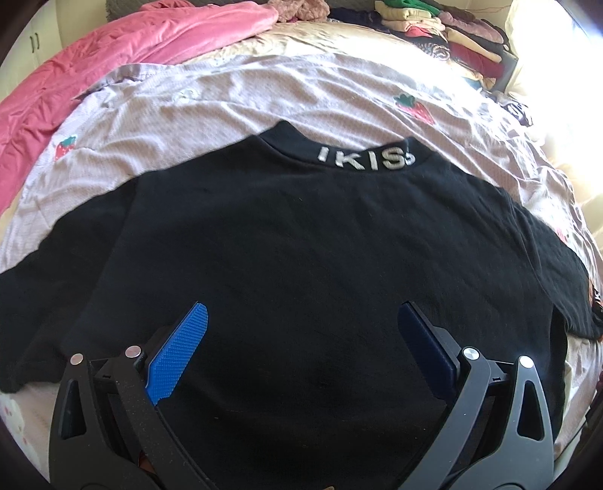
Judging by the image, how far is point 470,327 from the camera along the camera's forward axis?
4.64 inches

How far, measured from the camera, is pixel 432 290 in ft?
0.428

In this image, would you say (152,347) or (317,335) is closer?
(152,347)

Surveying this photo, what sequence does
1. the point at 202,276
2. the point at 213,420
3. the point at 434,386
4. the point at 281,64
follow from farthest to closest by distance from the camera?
the point at 281,64 → the point at 202,276 → the point at 213,420 → the point at 434,386

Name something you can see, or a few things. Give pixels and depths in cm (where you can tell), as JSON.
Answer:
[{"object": "black sweatshirt", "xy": [302, 226], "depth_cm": 14.4}, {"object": "pink quilt", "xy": [113, 57]}]

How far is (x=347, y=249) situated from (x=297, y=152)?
0.281 feet

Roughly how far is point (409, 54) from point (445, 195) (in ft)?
2.684

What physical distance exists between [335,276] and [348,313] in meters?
0.022

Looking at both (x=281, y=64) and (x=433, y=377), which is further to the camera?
(x=281, y=64)

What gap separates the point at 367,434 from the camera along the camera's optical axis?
86 mm

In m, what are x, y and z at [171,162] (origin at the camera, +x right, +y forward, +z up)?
(-0.115, 0.175, 0.069)

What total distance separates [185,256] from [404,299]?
0.440ft

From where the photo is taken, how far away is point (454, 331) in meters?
0.117

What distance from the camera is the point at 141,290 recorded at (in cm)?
11.5

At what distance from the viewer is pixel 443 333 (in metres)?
0.077

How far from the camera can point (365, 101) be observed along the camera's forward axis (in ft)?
0.786

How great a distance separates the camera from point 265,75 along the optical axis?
0.240 meters

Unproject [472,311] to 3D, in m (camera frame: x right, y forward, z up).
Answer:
(0.118, 0.124, -0.049)
